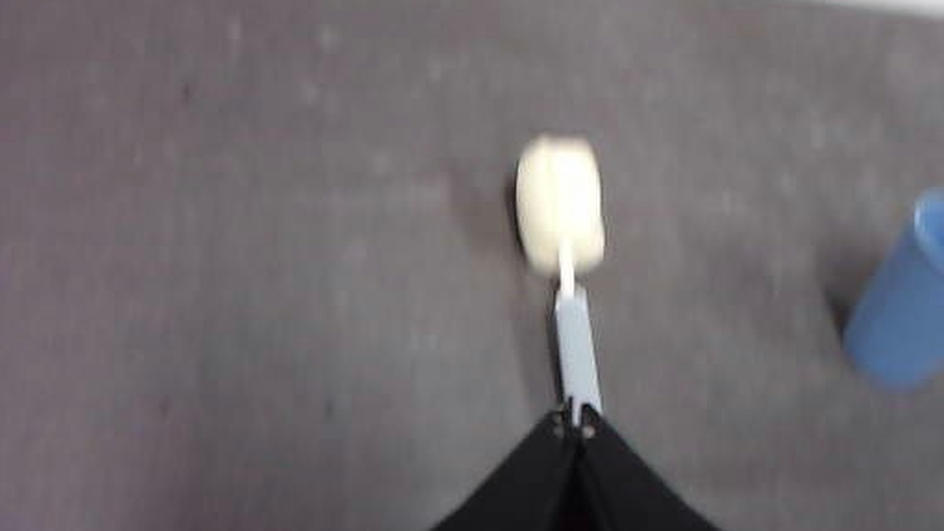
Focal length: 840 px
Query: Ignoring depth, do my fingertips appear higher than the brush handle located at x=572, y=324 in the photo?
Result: No
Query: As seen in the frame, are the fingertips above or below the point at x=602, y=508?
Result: Above
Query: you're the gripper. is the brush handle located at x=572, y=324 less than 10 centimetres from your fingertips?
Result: No
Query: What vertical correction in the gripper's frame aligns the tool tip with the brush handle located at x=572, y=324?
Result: 12.4 centimetres down
